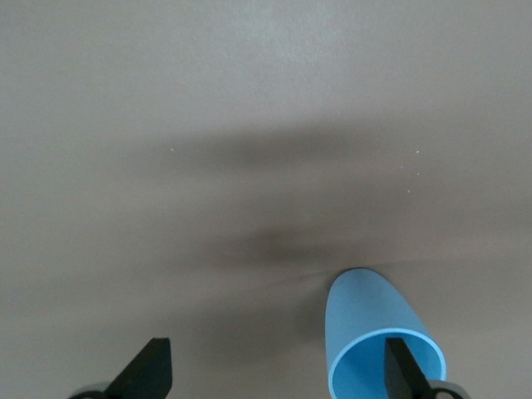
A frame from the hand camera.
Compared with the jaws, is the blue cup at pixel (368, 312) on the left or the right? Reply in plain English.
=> Aligning the TCP with the blue cup at pixel (368, 312) requires a shift to the right.
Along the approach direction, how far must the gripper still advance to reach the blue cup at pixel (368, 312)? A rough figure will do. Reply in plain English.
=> Along the tool axis, the blue cup at pixel (368, 312) sits beyond the tool tip by 8cm.
